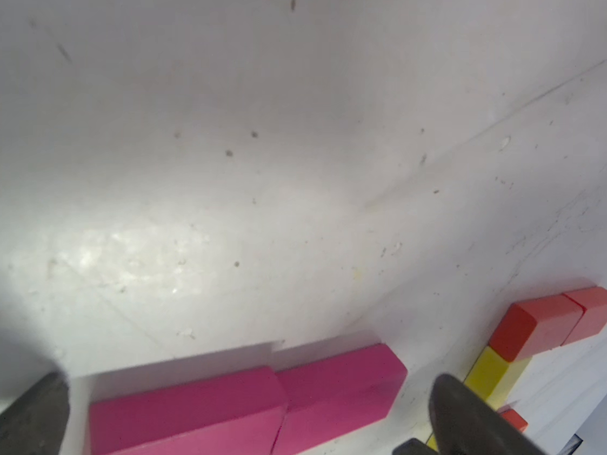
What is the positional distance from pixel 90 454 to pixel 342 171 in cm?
9.8

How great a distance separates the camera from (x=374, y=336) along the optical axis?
0.17m

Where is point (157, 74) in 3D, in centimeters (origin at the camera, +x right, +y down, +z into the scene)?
(-2.9, -2.8, 6.5)

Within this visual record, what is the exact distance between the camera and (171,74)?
0.220 feet

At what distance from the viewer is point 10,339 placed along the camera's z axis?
7.8 cm

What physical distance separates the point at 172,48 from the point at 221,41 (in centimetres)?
1.0

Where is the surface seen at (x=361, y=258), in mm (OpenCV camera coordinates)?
(19, 9, 131)

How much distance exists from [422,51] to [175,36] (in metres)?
0.07

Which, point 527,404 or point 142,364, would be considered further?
point 527,404

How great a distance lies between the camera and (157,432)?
0.10 meters

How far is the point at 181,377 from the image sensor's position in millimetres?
115

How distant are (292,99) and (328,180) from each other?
27 millimetres

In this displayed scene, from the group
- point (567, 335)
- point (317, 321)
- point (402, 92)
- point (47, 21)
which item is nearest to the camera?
point (47, 21)

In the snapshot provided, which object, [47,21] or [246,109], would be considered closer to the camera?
[47,21]

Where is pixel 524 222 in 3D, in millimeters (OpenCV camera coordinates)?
(99, -3, 183)

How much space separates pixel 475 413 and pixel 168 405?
80mm

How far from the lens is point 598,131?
175mm

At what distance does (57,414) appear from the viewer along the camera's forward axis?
3.42 inches

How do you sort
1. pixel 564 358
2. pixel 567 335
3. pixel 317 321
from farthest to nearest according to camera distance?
pixel 564 358 → pixel 567 335 → pixel 317 321

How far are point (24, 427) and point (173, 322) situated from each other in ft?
0.13

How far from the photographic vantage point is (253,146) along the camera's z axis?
0.09 meters

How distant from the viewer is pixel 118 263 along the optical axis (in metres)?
0.08

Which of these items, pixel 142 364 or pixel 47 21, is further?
pixel 142 364
